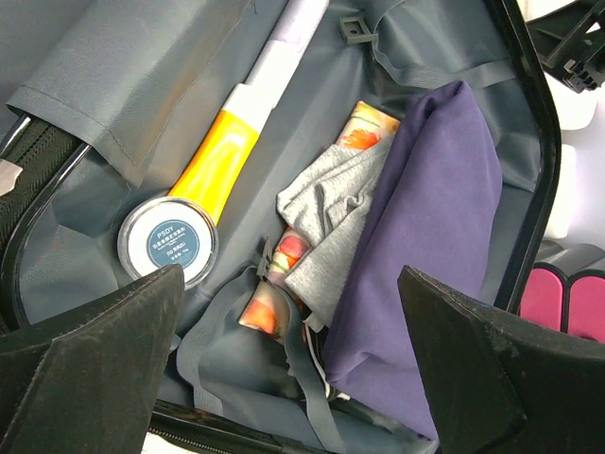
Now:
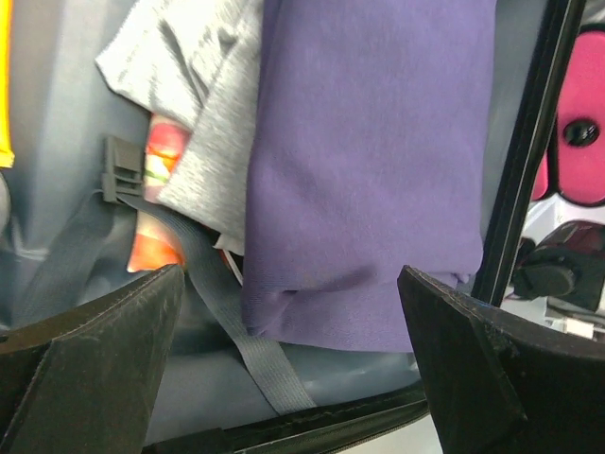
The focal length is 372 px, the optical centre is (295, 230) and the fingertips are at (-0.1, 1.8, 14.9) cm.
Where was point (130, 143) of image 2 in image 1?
[272, 243]
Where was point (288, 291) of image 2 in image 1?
[366, 353]
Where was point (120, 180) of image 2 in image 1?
[266, 264]
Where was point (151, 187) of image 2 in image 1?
[275, 272]
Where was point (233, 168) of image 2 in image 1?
[332, 275]
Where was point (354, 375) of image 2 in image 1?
[368, 450]
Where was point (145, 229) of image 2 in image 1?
[261, 298]
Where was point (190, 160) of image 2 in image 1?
[308, 262]
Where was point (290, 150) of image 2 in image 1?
[381, 273]
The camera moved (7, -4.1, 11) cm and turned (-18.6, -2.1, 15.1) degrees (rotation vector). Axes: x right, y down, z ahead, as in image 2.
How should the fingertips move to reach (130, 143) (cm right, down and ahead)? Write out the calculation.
Match in image 1: (272, 243)
Lens distortion: small
Without the rotation = (272, 243) rotated by (18.6, 2.1, -15.1) degrees = (273, 125)
Parallax in x = 273 − 130 = 143 px
Pixels from centre = 273 − 295 = -22 px
Depth = (focal length × move right − pixels from centre × move ahead) ÷ parallax = (372 × 7 − (-22) × 11) ÷ 143 = (2604 − (-242)) ÷ 143 = 2846 ÷ 143 = 19.9 cm
Right of the camera = (x − centre x) × depth ÷ focal length = (130 − 295) × 19.9 ÷ 372 = -8.8 cm
Down from the camera = (y − centre y) × depth ÷ focal length = (143 − 230) × 19.9 ÷ 372 = -4.7 cm
From the fingertips = (right, down, depth) − fingertips = (-8.8, -4.7, 19.9) − (-0.1, 1.8, 14.9) = (-8.7, -6.5, 5.0) cm
Would closing now pinch that exact spot? no
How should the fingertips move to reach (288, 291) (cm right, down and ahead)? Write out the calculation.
Match in image 1: (366, 353)
Lens distortion: small
Without the rotation = (366, 353) rotated by (18.6, 2.1, -15.1) degrees = (390, 206)
Parallax in x = 390 − 288 = 102 px
Pixels from centre = 390 − 295 = 95 px
Depth = (focal length × move right − pixels from centre × move ahead) ÷ parallax = (372 × 7 − 95 × 11) ÷ 102 = (2604 − 1045) ÷ 102 = 1559 ÷ 102 = 15.3 cm
Right of the camera = (x − centre x) × depth ÷ focal length = (288 − 295) × 15.3 ÷ 372 = -0.3 cm
Down from the camera = (y − centre y) × depth ÷ focal length = (291 − 230) × 15.3 ÷ 372 = 2.5 cm
From the fingertips = (right, down, depth) − fingertips = (-0.3, 2.5, 15.3) − (-0.1, 1.8, 14.9) = (-0.2, 0.7, 0.4) cm
Would closing now pinch that exact spot? yes
